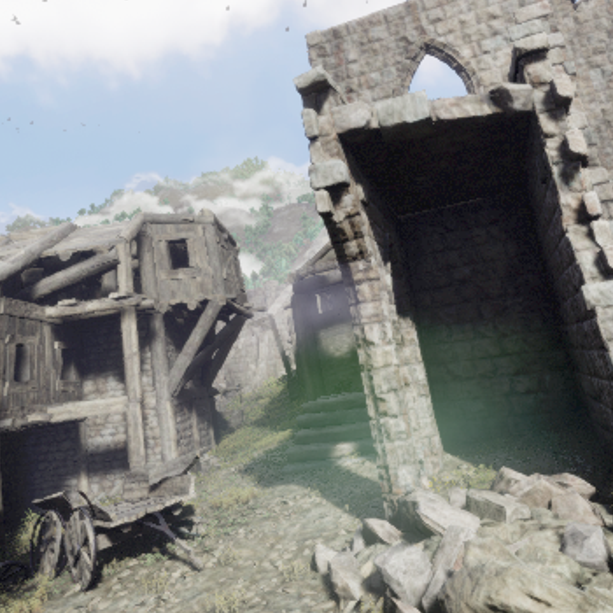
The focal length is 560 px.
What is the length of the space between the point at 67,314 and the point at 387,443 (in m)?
10.8

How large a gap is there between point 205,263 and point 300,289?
20.7 ft

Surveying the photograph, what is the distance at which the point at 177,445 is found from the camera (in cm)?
1747

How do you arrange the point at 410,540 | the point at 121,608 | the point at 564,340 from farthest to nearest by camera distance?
1. the point at 564,340
2. the point at 121,608
3. the point at 410,540

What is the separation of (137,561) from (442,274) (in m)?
8.46

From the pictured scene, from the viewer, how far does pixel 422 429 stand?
1119 centimetres

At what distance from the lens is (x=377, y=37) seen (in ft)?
46.0

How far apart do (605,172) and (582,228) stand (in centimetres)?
506

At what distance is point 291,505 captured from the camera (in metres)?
11.3

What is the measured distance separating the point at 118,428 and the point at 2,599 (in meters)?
8.33

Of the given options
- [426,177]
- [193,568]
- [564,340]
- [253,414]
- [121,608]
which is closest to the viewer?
[121,608]

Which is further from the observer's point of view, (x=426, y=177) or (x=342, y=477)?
(x=342, y=477)

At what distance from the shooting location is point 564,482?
26.1ft

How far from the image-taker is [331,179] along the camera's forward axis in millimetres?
7819

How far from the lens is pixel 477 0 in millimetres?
13265

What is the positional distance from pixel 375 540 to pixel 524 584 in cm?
332

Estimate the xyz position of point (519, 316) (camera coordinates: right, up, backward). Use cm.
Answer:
(460, -12, -1266)

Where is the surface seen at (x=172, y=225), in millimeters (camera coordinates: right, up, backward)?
(-4476, 2767, -18188)

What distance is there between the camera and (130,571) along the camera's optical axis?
961 cm

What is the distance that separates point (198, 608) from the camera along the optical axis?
25.0ft

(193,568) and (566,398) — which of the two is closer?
(193,568)

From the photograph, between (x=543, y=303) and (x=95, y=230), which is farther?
(x=95, y=230)

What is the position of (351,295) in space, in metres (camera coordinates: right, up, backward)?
(0.67, 0.23, -8.76)
